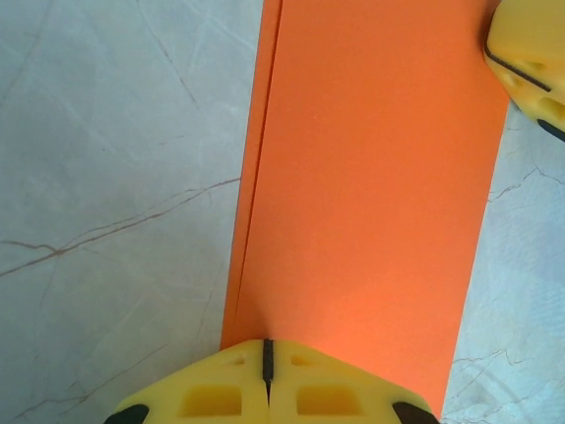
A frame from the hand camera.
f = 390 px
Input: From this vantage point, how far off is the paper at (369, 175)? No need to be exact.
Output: About 10 cm
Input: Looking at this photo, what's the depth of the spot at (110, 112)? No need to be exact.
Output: About 6 cm
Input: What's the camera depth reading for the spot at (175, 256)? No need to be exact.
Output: About 7 cm
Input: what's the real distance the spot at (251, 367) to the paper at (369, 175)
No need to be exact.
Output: About 5 cm
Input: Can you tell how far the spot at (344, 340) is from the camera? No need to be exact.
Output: About 11 cm
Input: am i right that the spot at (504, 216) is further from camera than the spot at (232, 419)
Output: Yep
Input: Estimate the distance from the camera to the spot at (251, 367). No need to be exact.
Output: About 7 cm
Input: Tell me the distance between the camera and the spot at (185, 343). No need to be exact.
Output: About 8 cm
